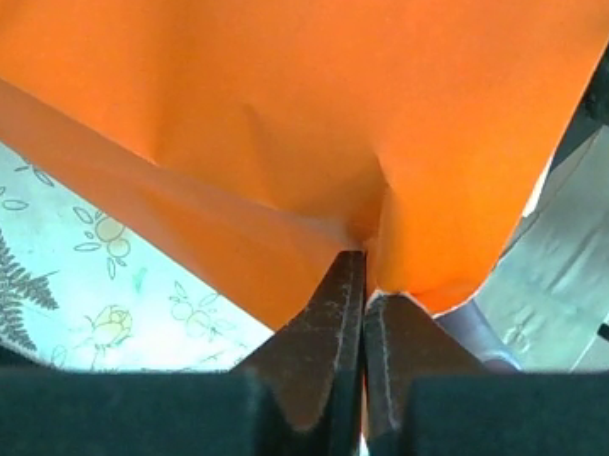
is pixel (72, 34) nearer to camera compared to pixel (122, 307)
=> Yes.
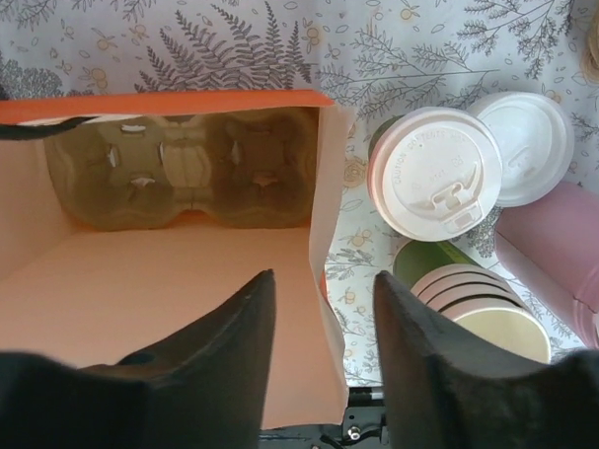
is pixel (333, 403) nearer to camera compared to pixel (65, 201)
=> Yes.
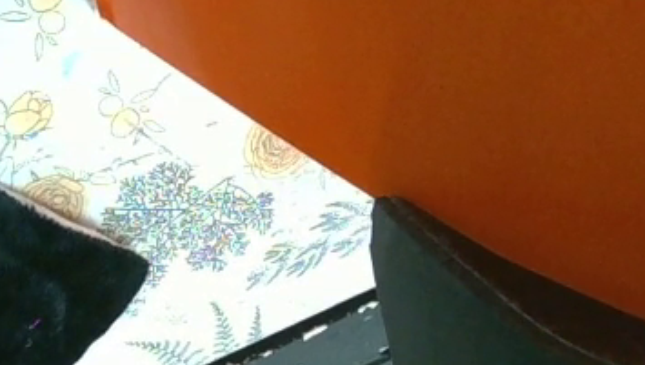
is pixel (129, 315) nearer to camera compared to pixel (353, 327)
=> Yes.
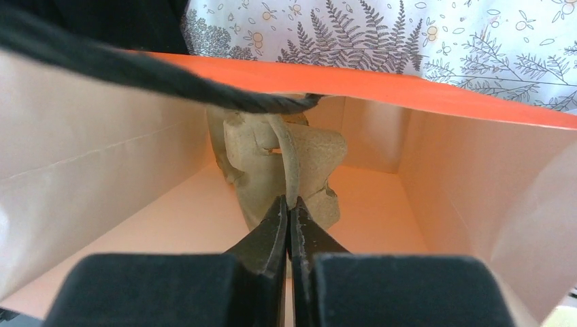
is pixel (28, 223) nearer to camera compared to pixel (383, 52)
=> Yes.
